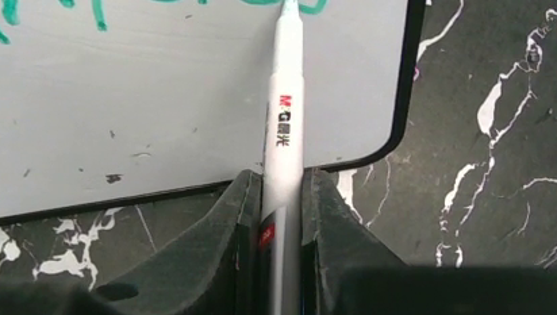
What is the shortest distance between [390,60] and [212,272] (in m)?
0.133

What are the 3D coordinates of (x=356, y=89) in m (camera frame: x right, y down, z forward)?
(0.028, -0.024, 0.209)

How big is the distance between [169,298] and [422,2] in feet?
0.448

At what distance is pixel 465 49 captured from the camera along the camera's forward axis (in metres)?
0.278

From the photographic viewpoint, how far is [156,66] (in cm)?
18.7

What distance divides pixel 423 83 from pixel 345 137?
6.9 cm

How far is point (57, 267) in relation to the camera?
27.1cm

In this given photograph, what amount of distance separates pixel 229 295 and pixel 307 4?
0.110 metres

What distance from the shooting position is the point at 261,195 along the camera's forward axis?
13.4 cm

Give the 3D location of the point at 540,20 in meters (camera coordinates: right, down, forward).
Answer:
(0.130, -0.068, 0.280)

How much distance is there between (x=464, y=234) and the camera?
0.915ft

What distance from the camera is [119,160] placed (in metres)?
0.226

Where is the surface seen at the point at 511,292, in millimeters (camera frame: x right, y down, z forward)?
(13, 8, 33)

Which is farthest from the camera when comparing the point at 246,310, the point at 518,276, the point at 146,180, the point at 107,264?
the point at 107,264

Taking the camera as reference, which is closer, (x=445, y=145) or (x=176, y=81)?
(x=176, y=81)

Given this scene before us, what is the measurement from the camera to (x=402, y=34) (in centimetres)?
18.8

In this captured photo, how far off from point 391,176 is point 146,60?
0.454 feet

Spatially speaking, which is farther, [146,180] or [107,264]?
[107,264]

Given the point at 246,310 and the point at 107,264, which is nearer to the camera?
the point at 246,310

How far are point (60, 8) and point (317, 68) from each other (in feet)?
0.268

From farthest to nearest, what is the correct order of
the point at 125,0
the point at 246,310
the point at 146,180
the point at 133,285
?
the point at 146,180 > the point at 125,0 > the point at 246,310 > the point at 133,285

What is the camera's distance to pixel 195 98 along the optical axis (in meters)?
0.203

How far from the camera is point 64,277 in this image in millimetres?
271
